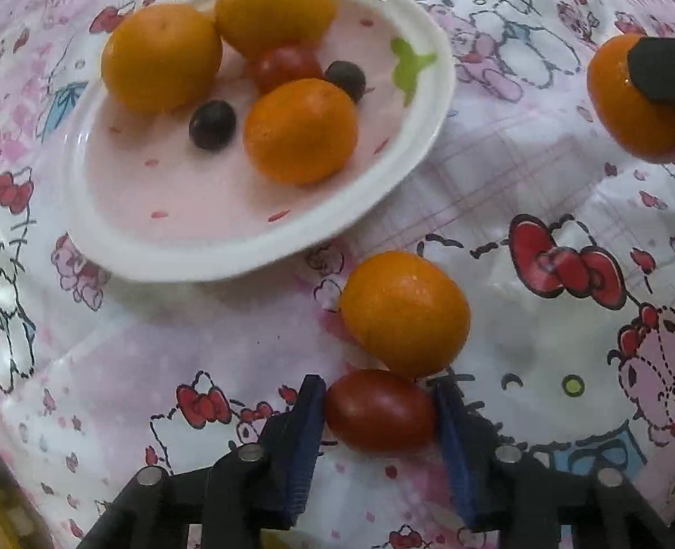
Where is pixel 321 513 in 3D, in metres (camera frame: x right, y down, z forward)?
(-0.009, 0.091, 0.111)

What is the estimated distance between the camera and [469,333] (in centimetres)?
12.5

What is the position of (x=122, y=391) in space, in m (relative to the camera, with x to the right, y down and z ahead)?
(-0.096, 0.048, 0.126)

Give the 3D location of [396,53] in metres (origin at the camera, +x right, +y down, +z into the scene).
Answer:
(0.025, -0.110, 0.146)

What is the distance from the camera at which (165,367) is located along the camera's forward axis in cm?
13.0

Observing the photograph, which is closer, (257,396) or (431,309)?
(431,309)

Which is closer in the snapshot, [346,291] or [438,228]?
[346,291]

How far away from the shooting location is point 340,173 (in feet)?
0.435

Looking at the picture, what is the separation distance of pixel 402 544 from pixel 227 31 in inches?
9.26

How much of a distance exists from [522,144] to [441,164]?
0.041 meters

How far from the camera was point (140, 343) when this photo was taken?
130 mm

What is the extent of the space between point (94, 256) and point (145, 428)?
73 mm

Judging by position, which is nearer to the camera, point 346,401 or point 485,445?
point 485,445

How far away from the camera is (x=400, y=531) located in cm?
10.4

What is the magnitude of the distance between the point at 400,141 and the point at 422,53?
0.178 ft

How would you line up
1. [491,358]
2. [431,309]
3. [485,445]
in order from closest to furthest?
[485,445] < [431,309] < [491,358]

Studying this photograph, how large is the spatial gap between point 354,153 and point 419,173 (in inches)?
1.09

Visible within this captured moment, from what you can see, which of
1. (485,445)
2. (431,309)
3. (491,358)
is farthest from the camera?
(491,358)

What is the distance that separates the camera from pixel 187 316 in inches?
5.26

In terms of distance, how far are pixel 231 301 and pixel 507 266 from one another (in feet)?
0.364

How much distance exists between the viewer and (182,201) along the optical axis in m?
0.144

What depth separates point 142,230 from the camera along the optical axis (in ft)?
0.435

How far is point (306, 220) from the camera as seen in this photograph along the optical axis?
0.384 feet
